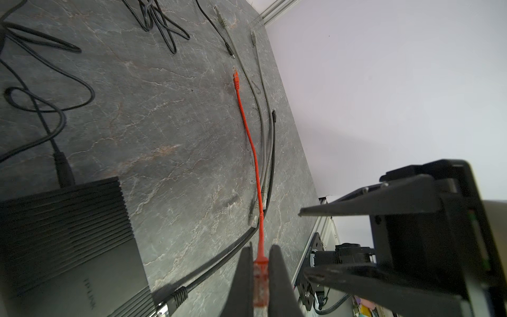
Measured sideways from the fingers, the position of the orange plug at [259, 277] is 0.2 cm right.
